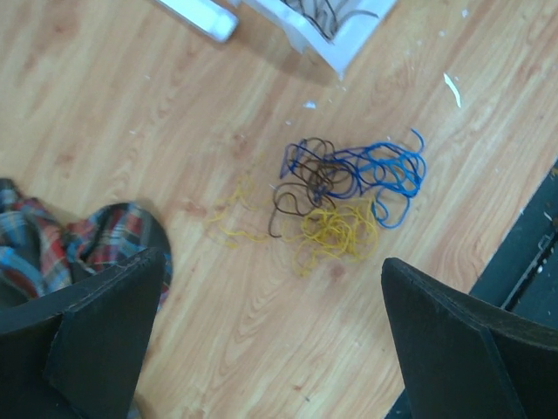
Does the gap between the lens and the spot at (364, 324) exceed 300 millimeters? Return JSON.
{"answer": true}
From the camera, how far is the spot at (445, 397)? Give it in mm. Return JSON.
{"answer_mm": 92}
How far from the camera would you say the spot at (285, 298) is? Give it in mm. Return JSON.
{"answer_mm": 397}
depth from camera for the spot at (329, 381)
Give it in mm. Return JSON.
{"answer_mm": 388}
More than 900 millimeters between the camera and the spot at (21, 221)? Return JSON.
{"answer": false}
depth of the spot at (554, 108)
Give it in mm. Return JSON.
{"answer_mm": 341}
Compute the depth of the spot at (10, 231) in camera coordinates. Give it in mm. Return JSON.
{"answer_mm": 406}
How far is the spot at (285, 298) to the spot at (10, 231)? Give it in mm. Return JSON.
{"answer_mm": 310}
